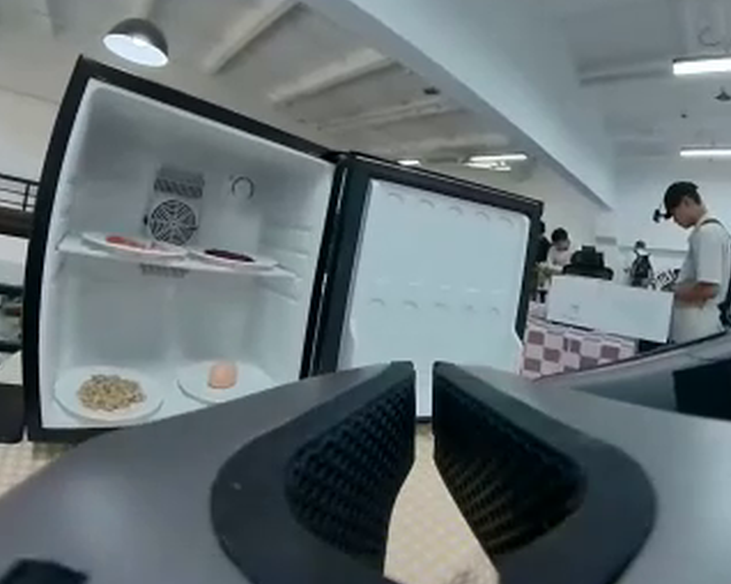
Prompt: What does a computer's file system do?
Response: It organises how files are stored on a drive and keeps track of where to find them.

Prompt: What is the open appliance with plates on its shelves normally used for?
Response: Keeping food cold

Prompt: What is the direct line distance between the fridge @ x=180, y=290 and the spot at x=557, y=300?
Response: Looks like 173.2 centimetres.

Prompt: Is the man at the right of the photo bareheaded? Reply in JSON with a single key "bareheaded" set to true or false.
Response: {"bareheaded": false}

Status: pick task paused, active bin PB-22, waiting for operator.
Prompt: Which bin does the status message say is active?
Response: The active bin is PB-22.

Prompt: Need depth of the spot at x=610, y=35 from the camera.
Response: Its depth is about 236.1 centimetres.

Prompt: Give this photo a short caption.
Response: Gripper facing an open mini fridge

